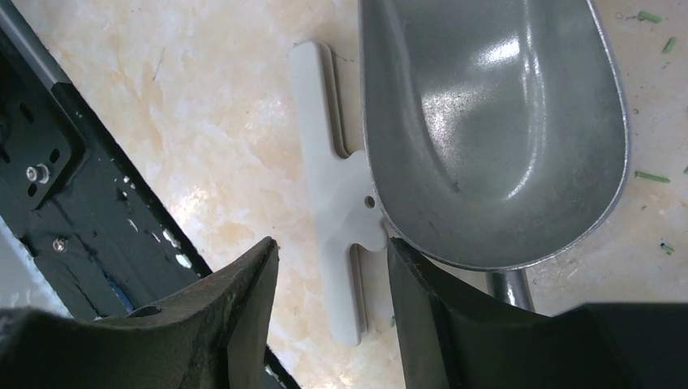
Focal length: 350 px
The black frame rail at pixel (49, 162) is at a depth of 22.7 cm.
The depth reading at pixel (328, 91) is 16.5 cm.
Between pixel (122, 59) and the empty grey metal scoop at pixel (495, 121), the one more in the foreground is the empty grey metal scoop at pixel (495, 121).
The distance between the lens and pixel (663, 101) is 12.9 cm.
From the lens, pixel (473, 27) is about 13.8 cm away.
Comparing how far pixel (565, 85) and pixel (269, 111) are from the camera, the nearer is pixel (565, 85).
